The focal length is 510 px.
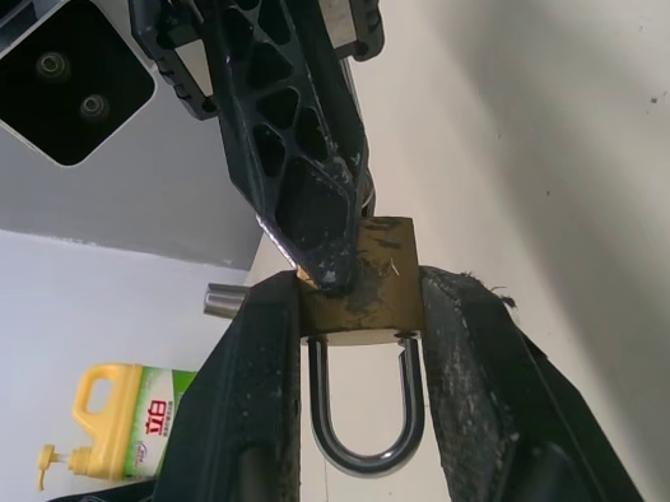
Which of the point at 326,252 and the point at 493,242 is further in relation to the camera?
the point at 493,242

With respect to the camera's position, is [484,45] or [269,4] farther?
[484,45]

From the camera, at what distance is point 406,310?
0.09 m

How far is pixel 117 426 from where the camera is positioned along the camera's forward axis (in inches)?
20.41

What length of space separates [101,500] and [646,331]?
0.50m

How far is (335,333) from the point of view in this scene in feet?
0.31

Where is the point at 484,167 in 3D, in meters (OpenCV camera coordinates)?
(0.069, -0.039, 0.234)

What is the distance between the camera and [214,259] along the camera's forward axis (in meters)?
0.81

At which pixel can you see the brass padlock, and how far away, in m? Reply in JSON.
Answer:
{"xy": [378, 294], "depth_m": 0.093}

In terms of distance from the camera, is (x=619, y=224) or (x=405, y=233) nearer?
(x=405, y=233)

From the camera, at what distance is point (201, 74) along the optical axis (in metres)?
0.12

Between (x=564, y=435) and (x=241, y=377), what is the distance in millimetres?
40

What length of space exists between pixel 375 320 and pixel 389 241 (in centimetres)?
1.5

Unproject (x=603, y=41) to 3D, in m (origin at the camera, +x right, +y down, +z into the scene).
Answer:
(0.094, -0.074, 0.176)

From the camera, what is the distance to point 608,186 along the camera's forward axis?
0.16 meters

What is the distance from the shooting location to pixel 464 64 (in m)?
0.27

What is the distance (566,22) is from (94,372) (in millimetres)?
569

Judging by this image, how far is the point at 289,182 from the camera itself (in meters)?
0.10
